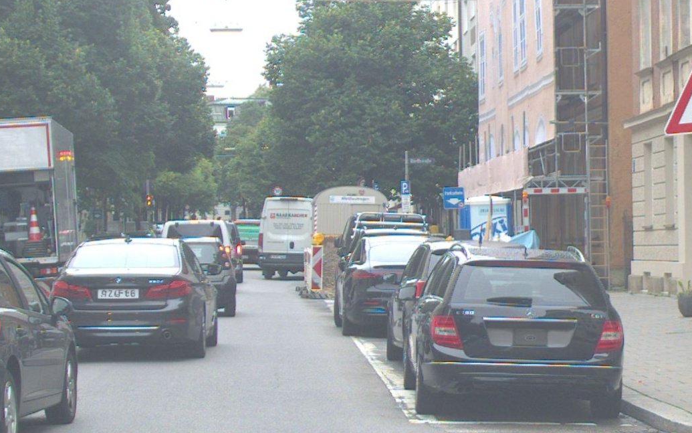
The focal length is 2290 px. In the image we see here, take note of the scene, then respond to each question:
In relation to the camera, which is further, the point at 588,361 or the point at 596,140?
the point at 596,140

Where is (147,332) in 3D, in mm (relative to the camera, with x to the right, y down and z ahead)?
(-2285, 1326, 26460)

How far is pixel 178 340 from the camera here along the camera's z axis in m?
26.6

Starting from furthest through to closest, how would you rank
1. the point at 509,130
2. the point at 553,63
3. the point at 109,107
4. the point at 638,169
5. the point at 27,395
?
the point at 509,130 > the point at 109,107 > the point at 553,63 > the point at 638,169 > the point at 27,395

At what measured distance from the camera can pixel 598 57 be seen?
60676 mm

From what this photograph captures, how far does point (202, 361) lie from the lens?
87.1 feet

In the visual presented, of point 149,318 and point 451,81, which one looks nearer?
point 149,318

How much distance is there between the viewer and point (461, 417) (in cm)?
1935

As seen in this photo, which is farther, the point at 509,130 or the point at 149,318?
the point at 509,130

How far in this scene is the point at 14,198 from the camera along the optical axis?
48477 millimetres

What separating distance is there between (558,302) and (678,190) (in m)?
29.3

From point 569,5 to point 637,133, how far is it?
3.60m

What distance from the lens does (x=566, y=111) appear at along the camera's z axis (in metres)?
55.6

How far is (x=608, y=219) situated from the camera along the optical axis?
53816mm

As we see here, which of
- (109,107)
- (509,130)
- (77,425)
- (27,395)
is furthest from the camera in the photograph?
(509,130)

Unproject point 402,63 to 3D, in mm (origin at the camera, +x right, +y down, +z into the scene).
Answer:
(1964, -5281, 79563)

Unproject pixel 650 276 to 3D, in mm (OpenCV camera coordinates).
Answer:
(6727, 1326, 50502)

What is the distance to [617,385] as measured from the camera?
18.8 metres

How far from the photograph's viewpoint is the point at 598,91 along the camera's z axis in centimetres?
5393

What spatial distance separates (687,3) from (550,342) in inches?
1150

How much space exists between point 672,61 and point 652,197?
559 centimetres

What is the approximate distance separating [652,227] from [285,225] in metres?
21.8

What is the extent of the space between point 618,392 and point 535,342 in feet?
2.71
